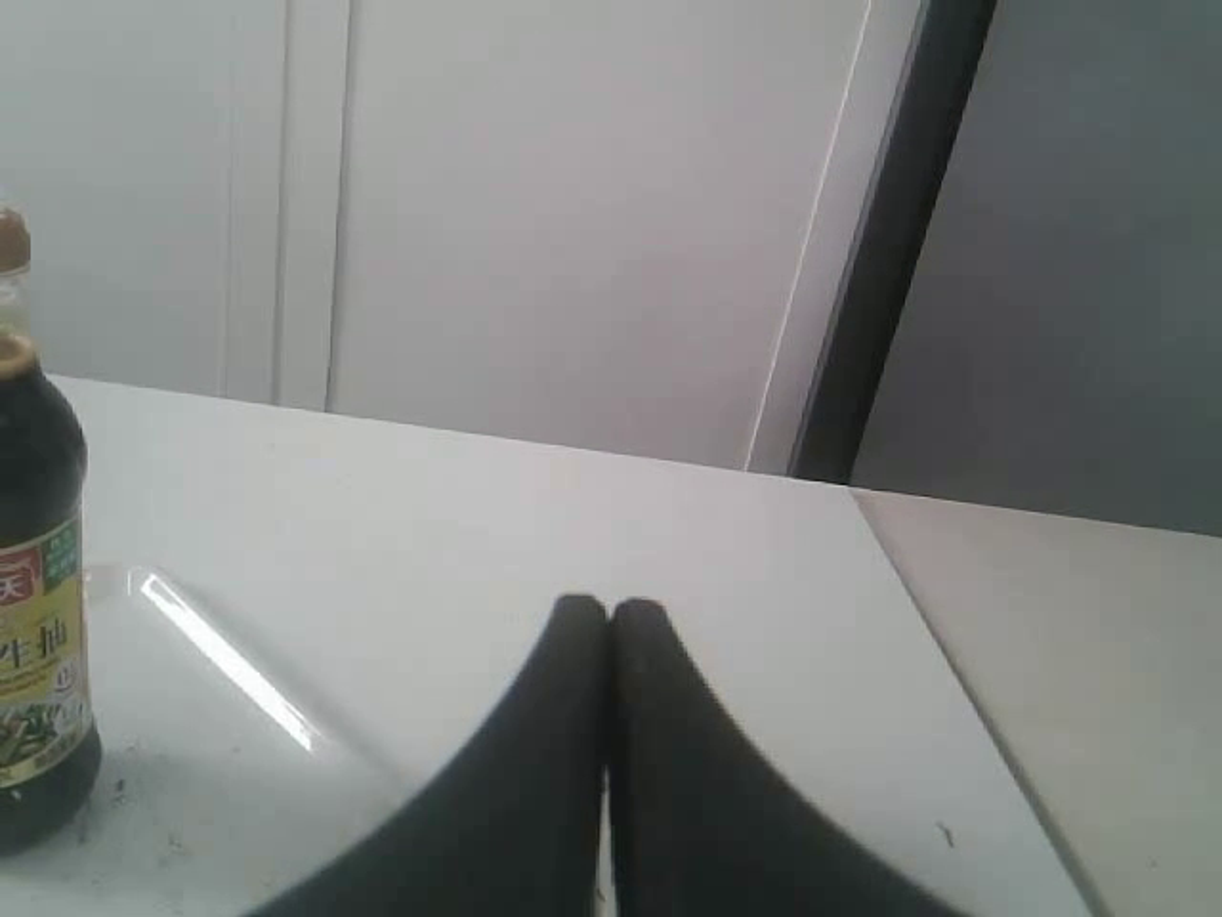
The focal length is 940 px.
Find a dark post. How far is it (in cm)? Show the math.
Pixel: (894, 230)
Opposite edges: (862, 229), (921, 246)
Size in pixels = sqrt((921 - 862)^2 + (246 - 229)^2) = 61 px
Physical size ≈ 7.1 cm
Distance = focal length * physical size / size in pixels = 940 * 7.1 / 61 = 109.4 cm
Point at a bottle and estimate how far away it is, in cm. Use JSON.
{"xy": [37, 633], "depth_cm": 31.8}
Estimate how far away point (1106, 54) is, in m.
0.942
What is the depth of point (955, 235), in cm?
106.5
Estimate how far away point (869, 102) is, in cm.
106.8
